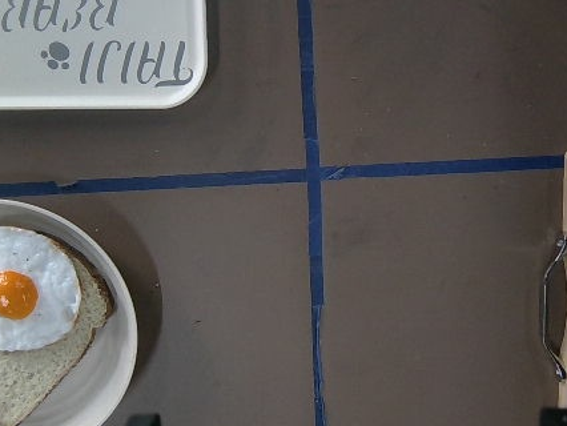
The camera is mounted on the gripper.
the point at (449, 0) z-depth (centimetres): 44
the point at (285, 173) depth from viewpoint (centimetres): 46
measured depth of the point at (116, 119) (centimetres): 45
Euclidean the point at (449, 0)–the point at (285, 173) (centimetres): 17
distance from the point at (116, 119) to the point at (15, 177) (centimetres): 9
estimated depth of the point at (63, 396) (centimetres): 48
